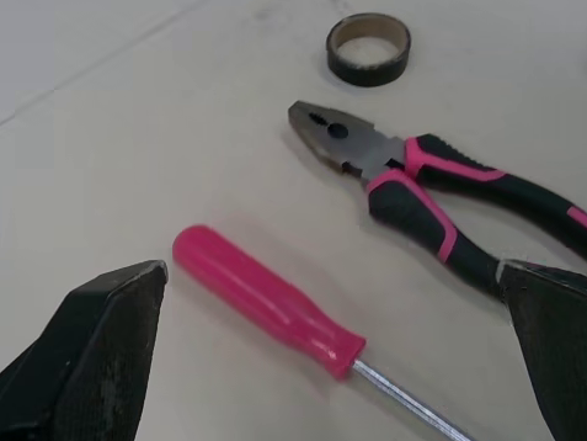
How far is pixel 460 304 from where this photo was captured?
18.5 cm

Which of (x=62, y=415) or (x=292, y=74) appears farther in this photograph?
(x=292, y=74)

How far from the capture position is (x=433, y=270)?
193 millimetres

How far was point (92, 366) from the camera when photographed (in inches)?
2.55

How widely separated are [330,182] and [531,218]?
3.30 inches

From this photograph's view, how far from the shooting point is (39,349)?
6.4 cm

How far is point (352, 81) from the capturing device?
0.789 feet

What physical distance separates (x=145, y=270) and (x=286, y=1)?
0.231 meters

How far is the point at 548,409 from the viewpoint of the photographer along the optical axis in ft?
0.273

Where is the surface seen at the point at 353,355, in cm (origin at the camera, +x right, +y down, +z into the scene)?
(2.1, 4.8, 17.0)

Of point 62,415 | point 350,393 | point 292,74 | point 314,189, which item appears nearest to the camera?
point 62,415

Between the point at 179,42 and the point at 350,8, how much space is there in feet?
0.319

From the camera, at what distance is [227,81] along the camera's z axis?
25.3cm

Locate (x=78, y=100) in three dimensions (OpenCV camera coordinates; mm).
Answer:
(-115, -64, 258)

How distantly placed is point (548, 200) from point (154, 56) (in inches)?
8.29

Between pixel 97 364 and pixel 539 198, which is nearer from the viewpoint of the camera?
pixel 97 364

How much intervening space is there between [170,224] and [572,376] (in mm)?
171

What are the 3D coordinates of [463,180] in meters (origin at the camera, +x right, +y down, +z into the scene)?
(0.070, -0.016, 0.198)

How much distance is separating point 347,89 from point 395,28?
0.043 m

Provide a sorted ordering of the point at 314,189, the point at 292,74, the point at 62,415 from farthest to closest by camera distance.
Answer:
the point at 292,74
the point at 314,189
the point at 62,415

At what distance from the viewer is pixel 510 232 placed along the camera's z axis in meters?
0.196

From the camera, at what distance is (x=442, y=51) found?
0.247 metres

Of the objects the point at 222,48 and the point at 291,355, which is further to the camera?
the point at 222,48
